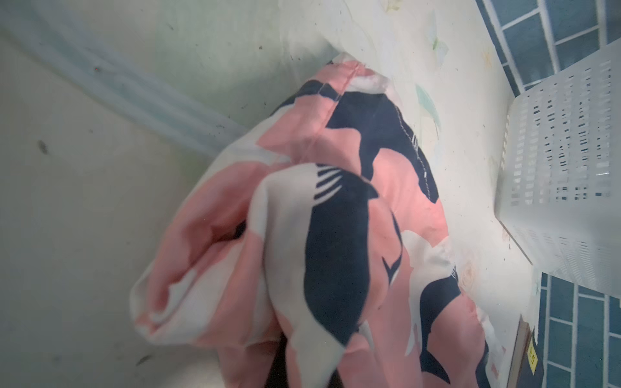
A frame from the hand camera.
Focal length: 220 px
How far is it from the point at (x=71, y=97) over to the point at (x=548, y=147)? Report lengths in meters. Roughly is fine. approximately 0.44 m
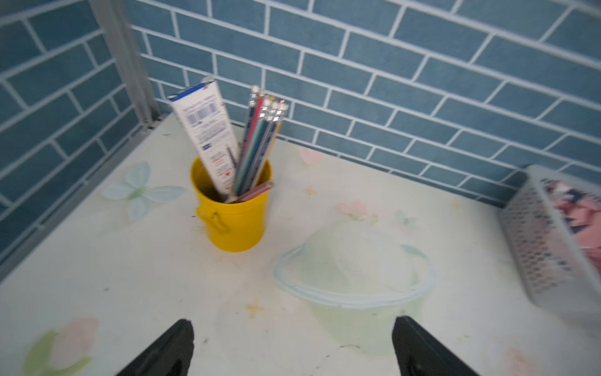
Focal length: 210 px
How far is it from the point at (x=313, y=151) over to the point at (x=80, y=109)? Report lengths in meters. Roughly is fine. approximately 0.42 m
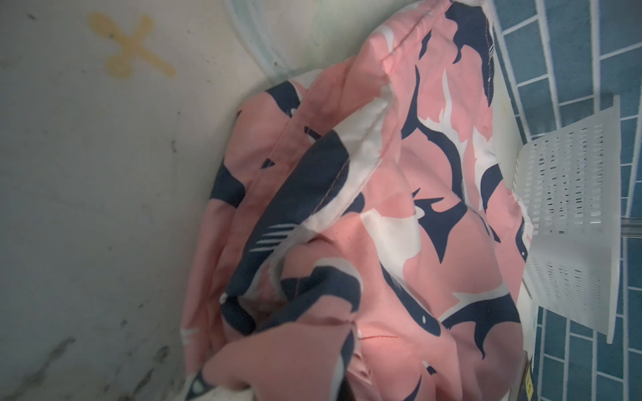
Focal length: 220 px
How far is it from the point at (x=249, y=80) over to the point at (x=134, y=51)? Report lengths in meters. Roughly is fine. approximately 0.04 m
